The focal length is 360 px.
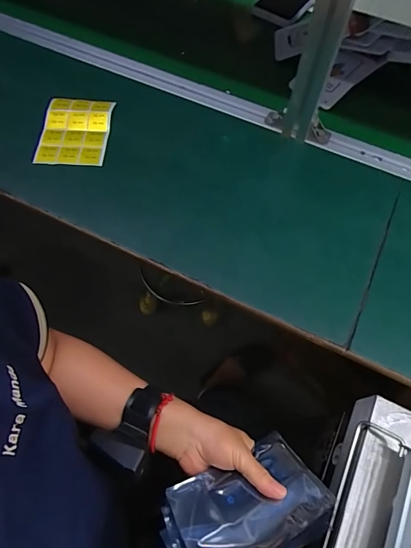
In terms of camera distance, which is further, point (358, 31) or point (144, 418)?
point (358, 31)

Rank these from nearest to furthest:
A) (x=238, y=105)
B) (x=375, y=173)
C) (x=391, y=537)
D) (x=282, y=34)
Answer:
(x=391, y=537) < (x=375, y=173) < (x=238, y=105) < (x=282, y=34)

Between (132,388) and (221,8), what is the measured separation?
770mm

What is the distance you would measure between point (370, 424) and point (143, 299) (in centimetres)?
81.2

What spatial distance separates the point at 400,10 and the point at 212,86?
295 mm

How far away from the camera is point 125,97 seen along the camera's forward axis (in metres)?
0.60

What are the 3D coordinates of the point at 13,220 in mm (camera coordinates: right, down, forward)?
(-619, -172, 1150)

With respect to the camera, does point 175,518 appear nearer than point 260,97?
Yes

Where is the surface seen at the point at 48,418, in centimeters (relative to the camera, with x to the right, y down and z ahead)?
(-12.7, 11.8, 28.9)

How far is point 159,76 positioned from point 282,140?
24.5cm

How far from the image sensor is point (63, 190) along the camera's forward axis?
0.52 m

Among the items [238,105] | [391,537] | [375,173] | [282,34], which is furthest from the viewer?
[282,34]

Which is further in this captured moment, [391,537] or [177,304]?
[177,304]

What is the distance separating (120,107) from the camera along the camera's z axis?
60.0cm

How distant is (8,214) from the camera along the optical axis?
112.3cm

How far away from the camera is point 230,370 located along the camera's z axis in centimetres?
107.6

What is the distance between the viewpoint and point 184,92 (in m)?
0.60

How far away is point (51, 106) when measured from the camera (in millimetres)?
564

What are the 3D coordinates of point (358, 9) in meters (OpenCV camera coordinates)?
(0.177, -0.307, 0.413)

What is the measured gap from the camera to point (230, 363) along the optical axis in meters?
1.07

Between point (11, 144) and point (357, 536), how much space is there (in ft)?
2.27

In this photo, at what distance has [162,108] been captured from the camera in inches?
23.49

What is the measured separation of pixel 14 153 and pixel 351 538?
0.66m
